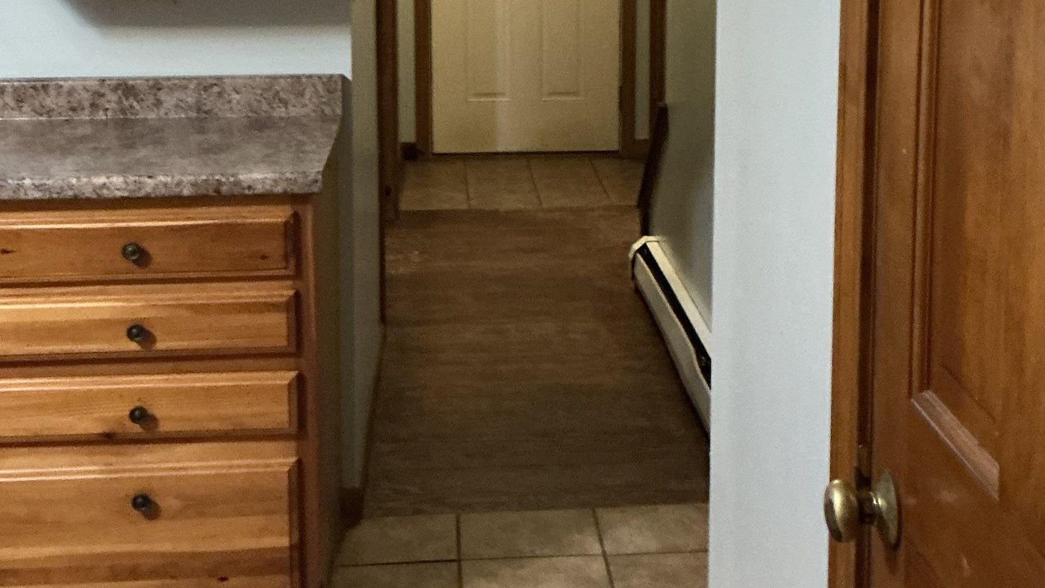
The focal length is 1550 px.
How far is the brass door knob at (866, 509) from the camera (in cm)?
126.3
